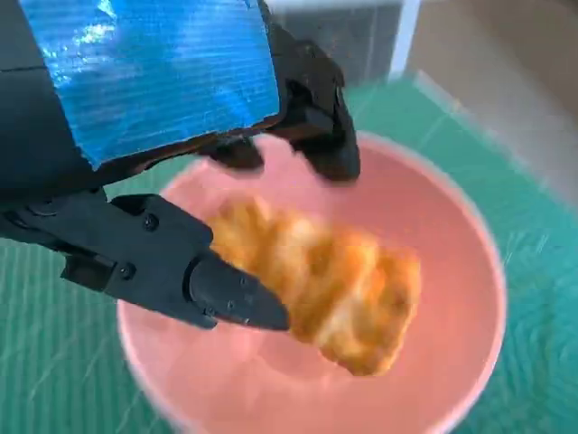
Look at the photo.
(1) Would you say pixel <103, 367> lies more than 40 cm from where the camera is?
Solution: No.
